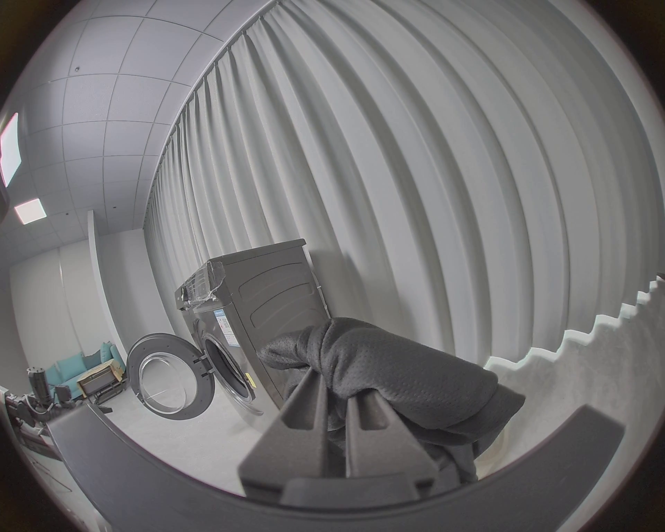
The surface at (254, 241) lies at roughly 1064 millimeters from the camera.
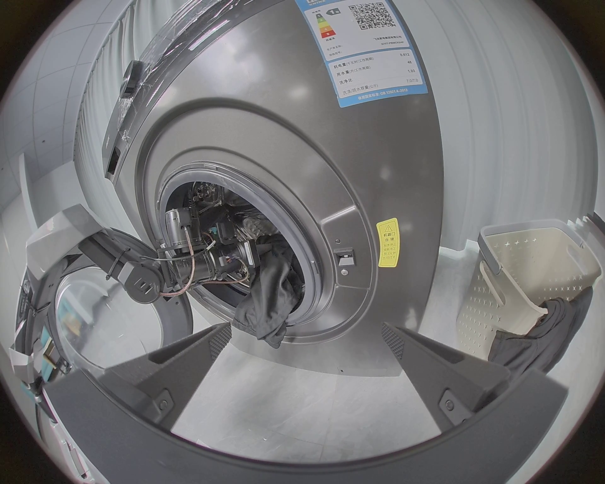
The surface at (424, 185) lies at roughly 109 millimeters from the camera.
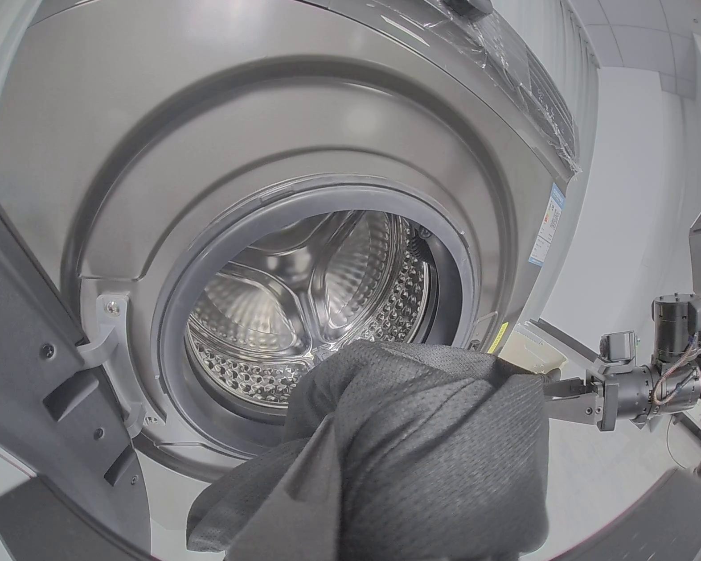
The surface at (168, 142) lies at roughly 93 millimeters from the camera.
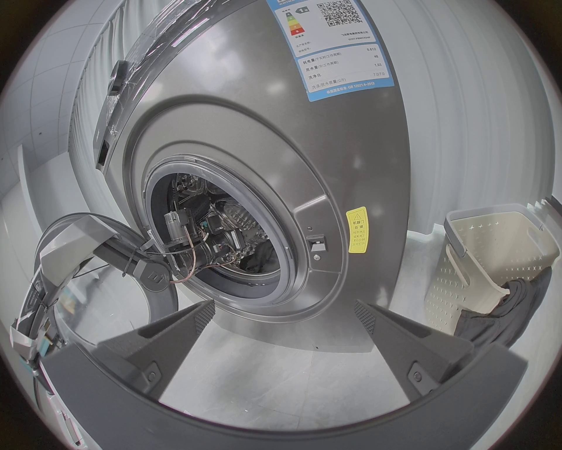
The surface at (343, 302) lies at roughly 215 millimeters from the camera.
